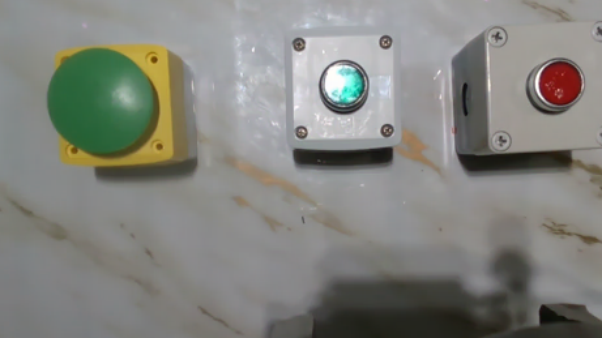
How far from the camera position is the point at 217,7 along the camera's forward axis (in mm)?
431

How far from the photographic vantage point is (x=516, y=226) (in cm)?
42.4

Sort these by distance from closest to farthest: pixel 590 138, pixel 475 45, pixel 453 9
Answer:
pixel 590 138, pixel 475 45, pixel 453 9

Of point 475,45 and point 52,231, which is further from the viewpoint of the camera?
point 52,231

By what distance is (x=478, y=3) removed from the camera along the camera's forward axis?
16.70 inches

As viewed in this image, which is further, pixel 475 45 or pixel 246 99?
pixel 246 99

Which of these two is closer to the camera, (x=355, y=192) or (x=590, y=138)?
(x=590, y=138)

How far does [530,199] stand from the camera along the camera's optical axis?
42.3 centimetres

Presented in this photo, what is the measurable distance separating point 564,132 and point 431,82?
113mm

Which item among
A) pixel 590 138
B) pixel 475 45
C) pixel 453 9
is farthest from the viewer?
pixel 453 9

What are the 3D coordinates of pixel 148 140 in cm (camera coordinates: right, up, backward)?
(-9.3, 1.7, -36.3)

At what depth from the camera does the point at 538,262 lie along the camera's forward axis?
42.3 centimetres

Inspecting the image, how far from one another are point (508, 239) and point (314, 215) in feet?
0.47

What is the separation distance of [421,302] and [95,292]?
0.776ft

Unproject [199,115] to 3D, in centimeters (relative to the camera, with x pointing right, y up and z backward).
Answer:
(-7.4, 3.9, -43.2)

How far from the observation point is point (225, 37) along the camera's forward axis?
431mm

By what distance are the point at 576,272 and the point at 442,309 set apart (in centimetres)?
10.1

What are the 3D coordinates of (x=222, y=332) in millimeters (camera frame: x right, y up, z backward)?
(-57, -119, -431)

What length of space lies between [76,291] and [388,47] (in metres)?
0.28

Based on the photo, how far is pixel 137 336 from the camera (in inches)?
17.04

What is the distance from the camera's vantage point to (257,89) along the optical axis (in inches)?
16.94

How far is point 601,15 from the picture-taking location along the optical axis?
422 millimetres

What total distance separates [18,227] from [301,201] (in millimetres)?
205
